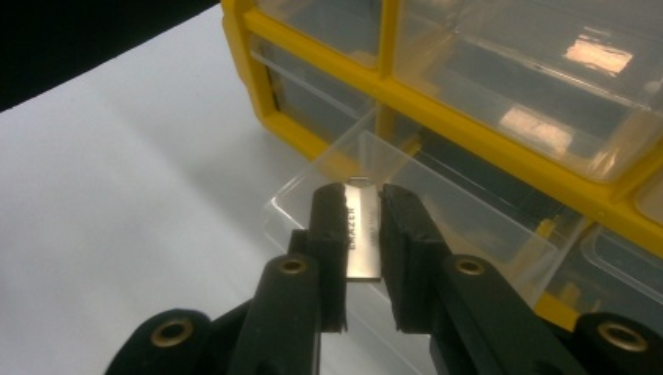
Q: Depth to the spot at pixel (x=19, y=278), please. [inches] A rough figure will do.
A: 10 inches
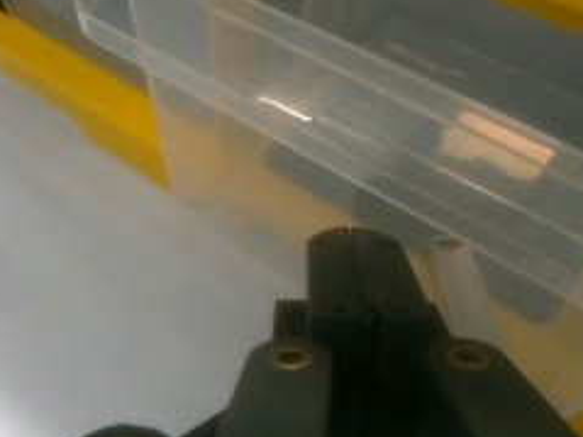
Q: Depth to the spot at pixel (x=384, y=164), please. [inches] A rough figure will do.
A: 3 inches
